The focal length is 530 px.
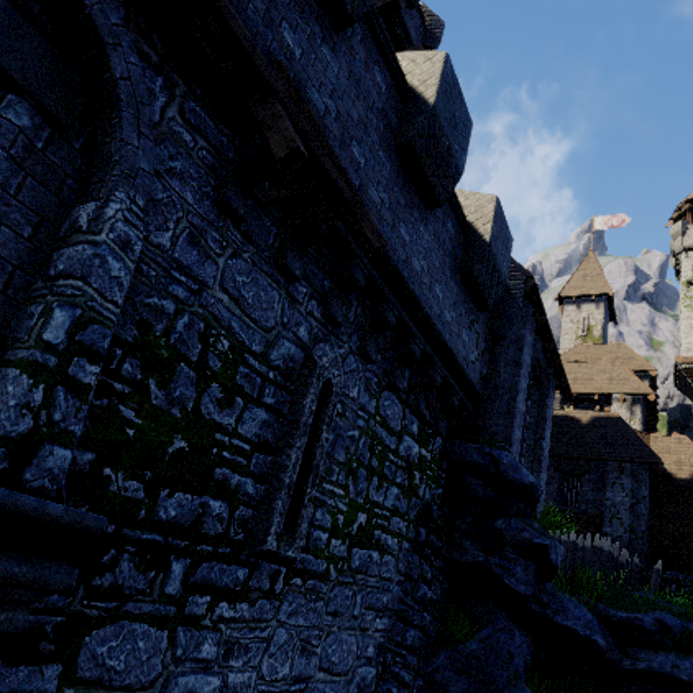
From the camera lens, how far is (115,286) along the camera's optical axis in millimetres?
4138

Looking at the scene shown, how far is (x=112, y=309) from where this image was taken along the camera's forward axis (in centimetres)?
410

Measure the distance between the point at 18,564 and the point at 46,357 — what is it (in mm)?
1350

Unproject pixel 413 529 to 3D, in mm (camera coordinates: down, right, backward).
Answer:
(3220, 1164, -8868)

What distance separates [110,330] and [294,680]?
467 centimetres

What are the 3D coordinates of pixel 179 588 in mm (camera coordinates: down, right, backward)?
(2225, -1522, -4668)

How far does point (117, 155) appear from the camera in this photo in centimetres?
444

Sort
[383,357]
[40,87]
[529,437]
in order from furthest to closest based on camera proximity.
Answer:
[529,437], [383,357], [40,87]

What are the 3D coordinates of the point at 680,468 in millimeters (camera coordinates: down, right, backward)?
(5798, 15727, -23642)

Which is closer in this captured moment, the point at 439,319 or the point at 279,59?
the point at 279,59

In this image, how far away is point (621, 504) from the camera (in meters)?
21.1

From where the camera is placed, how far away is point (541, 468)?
16.4 m

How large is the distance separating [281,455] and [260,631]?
1.92m

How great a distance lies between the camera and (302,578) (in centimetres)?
620

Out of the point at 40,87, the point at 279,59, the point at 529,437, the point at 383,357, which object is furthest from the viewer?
the point at 529,437

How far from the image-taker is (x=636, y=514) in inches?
820

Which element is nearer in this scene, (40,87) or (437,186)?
(40,87)

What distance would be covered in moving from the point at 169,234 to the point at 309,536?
12.6 feet

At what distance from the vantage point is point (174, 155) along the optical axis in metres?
4.96

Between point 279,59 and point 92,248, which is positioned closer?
point 92,248

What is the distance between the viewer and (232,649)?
516cm

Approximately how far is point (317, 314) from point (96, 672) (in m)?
4.34

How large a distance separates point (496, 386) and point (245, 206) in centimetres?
754
